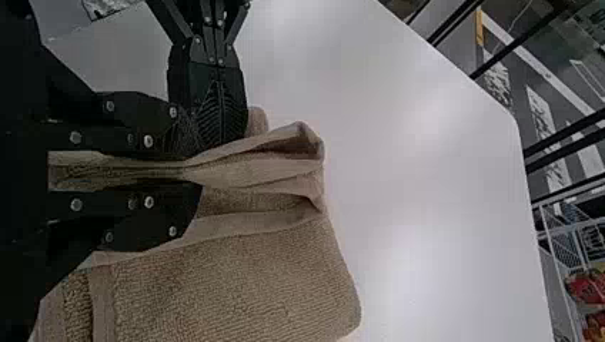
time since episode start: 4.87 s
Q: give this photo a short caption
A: black robot grippers handling a brown towel
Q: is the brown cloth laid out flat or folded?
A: it's folded over in layers.
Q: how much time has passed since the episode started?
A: 4.87 s
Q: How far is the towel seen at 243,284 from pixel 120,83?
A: 0.19 m
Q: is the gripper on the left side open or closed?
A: it's mostly closed, with fabric pinched between its jaws.
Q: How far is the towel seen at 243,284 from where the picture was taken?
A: 0.21 m
